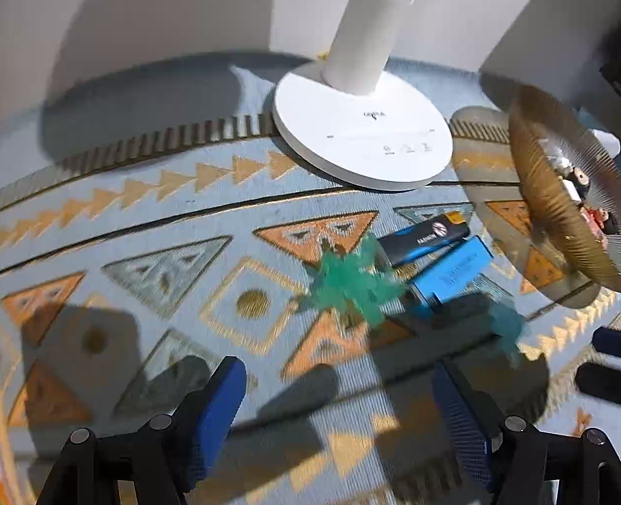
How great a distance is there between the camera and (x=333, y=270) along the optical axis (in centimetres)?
17.1

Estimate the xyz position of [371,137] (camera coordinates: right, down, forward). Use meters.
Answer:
(0.045, -0.089, 0.220)

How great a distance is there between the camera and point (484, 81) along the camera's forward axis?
0.33 metres

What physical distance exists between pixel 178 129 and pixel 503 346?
0.980 feet

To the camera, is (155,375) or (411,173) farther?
(411,173)

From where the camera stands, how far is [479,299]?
19.7 cm

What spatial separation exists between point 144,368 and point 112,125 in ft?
0.66

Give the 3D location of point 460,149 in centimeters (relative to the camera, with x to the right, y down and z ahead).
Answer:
(14.6, -10.6, 26.7)

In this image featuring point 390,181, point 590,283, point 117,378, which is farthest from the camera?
point 590,283

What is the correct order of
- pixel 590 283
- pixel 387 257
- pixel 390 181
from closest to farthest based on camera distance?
pixel 387 257 < pixel 390 181 < pixel 590 283

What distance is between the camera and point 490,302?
19.8 centimetres

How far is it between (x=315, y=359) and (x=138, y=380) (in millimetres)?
101

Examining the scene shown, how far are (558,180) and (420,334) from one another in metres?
0.16

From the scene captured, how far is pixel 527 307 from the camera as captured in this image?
0.668 feet

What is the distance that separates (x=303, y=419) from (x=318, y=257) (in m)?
0.10

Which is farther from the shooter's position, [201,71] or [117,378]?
[201,71]

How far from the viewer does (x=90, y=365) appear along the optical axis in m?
0.13

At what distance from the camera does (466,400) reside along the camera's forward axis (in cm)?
7.6

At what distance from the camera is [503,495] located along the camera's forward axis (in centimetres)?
3.9

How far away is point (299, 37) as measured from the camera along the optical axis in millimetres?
249

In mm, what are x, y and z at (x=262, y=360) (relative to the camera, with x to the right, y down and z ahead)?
(-27, 57, 156)

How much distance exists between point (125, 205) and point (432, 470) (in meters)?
0.26

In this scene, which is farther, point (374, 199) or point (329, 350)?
point (374, 199)
